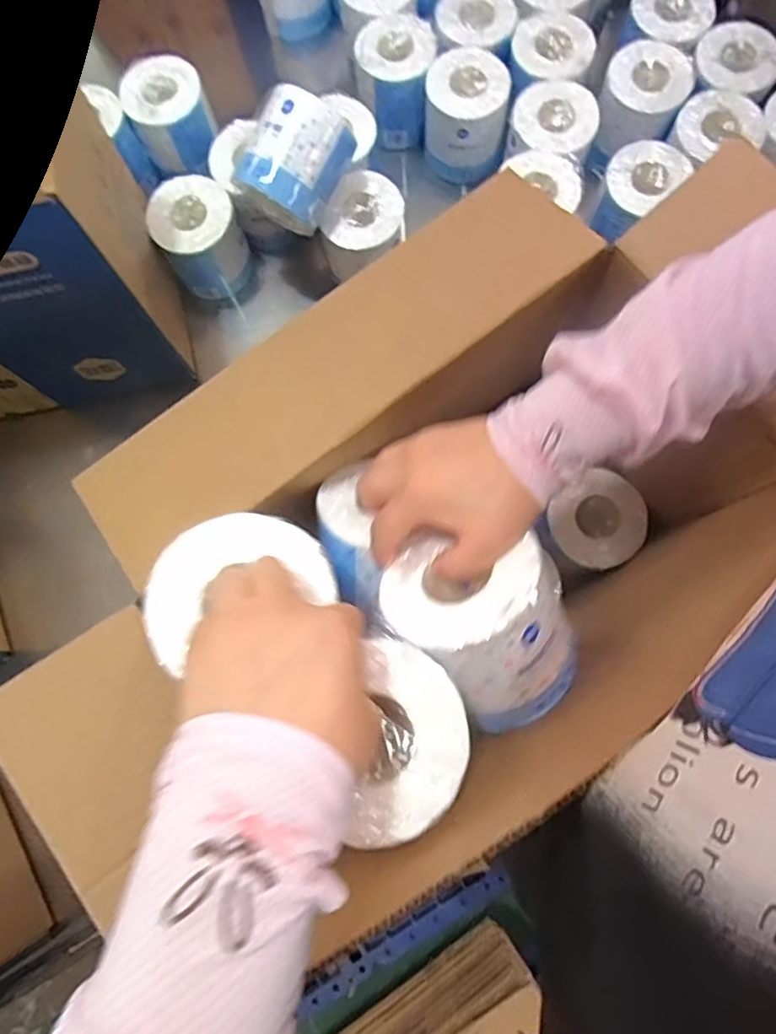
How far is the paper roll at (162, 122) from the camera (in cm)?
77.0
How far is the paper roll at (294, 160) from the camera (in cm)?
65.5
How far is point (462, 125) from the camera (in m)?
0.74
